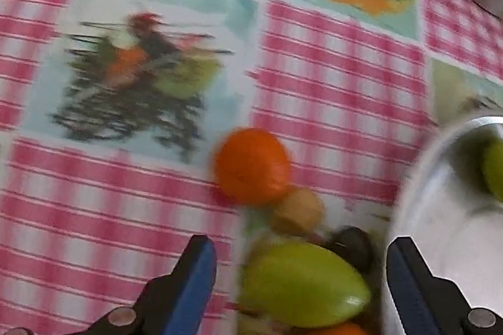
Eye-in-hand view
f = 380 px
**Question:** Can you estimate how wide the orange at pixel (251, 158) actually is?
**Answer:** 3.4 cm

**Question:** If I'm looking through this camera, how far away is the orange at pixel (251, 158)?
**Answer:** 16.3 cm

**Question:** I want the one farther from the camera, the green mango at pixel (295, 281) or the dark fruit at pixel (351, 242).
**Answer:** the dark fruit

